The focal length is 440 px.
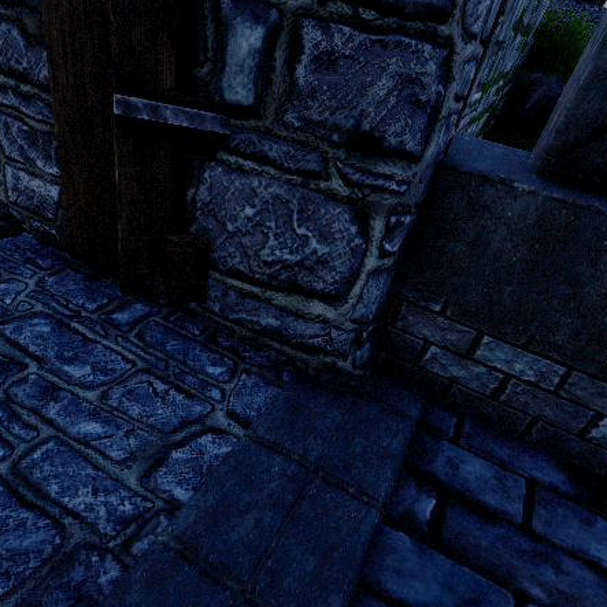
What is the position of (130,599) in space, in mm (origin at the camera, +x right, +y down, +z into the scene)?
(-481, 825, 1112)

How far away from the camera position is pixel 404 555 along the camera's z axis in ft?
4.76

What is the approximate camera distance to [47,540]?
1196 mm

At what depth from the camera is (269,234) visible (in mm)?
1895

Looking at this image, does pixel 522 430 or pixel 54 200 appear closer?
pixel 522 430

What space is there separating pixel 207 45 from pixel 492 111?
553 centimetres

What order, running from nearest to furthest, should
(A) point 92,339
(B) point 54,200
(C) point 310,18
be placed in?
1. (C) point 310,18
2. (A) point 92,339
3. (B) point 54,200

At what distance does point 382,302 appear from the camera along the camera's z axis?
2112 mm

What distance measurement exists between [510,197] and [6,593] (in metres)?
2.09

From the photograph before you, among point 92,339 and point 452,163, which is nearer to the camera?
point 452,163

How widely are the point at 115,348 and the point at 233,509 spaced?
38.6 inches

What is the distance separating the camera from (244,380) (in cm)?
199

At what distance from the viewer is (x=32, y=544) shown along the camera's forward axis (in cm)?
118

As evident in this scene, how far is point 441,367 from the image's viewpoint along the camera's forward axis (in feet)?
7.09

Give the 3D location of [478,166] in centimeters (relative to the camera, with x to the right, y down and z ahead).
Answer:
(70, -54, 188)

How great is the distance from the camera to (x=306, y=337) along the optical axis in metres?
2.02

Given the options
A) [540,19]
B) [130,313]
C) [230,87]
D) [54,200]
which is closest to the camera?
[230,87]

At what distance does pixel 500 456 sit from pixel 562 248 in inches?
36.6

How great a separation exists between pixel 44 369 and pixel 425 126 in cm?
174

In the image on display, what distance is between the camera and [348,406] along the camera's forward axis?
6.52ft

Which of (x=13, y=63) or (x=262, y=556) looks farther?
(x=13, y=63)

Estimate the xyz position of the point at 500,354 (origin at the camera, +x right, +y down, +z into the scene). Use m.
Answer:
(0.88, 0.24, 2.02)

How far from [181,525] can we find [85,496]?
334 millimetres
